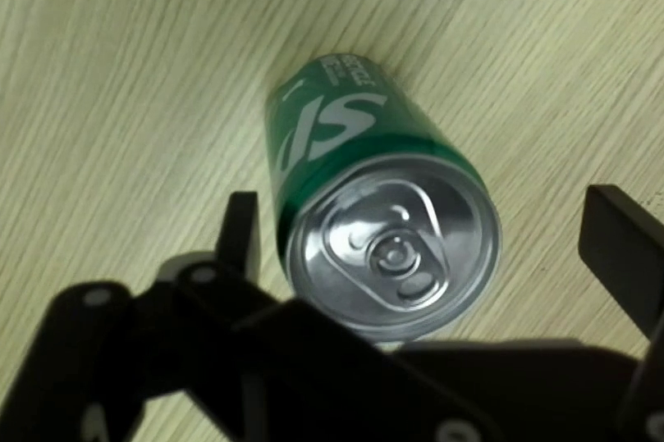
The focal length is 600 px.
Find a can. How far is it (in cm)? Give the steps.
Location: (388, 220)
Endpoints: (287, 277), (441, 133)
Size in pixels = √((441 - 287)² + (277 - 133)²) = 211 px
Actual size ≈ 5.2 cm
Distance from the camera = focal length · actual size / size in pixels = 600 · 5.2 / 211 = 14.8 cm
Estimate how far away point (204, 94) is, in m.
0.24
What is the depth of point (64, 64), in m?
0.23
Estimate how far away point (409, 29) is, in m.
0.23
